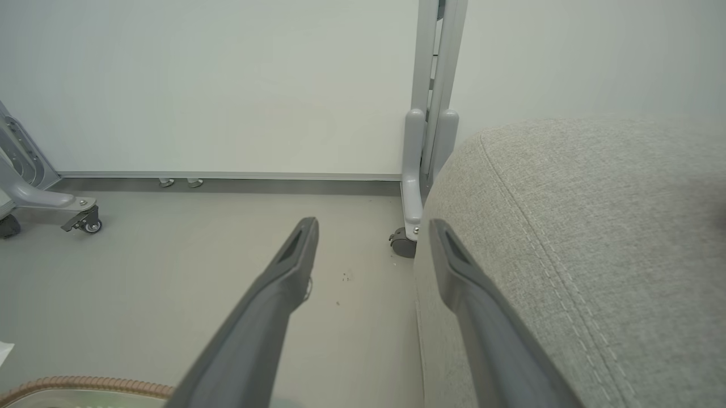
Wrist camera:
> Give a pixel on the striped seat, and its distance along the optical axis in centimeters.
Not in view
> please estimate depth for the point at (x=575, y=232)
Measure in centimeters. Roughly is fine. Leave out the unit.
15
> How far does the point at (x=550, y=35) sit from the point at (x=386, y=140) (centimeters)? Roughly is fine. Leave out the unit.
34
